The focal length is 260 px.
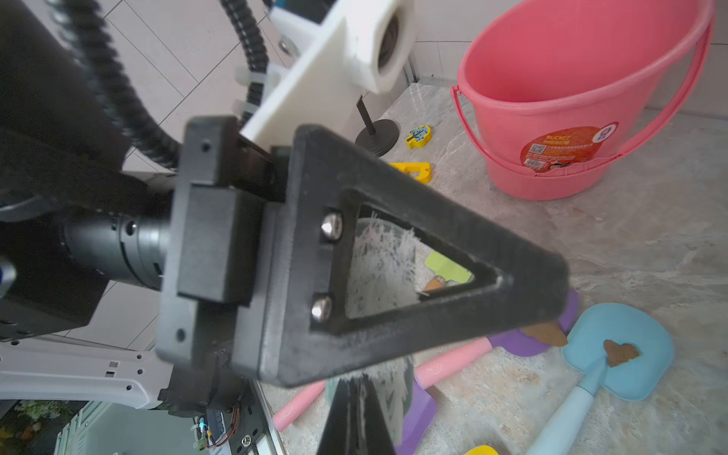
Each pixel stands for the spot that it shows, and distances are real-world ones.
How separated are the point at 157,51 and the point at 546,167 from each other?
0.639m

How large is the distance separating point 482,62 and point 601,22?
130 millimetres

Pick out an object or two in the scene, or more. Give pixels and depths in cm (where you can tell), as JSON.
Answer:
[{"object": "white bristles", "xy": [382, 256]}, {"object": "pink bucket", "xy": [552, 130], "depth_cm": 28.2}, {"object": "light-blue trowel", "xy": [618, 350], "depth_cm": 26.9}]

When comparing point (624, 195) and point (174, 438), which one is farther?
point (174, 438)

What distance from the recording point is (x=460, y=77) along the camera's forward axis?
32.9 cm

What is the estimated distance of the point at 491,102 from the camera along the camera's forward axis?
11.18 inches

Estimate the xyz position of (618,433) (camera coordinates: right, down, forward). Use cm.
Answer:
(26.3, 17.6, 25.1)

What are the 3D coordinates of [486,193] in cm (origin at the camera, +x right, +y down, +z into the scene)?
(22.9, -7.6, 43.8)

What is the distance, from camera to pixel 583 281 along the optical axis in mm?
319

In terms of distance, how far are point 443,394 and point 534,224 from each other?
26.2 cm

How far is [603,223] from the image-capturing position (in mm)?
339

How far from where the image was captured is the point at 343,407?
7.5 centimetres

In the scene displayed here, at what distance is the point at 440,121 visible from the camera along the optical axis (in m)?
0.575

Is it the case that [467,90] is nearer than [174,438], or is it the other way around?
[467,90]

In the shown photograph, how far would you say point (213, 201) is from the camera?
6.8 centimetres

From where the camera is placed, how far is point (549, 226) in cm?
36.7

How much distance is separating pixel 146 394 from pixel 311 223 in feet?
1.448

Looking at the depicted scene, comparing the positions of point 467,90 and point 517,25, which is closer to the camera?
point 467,90
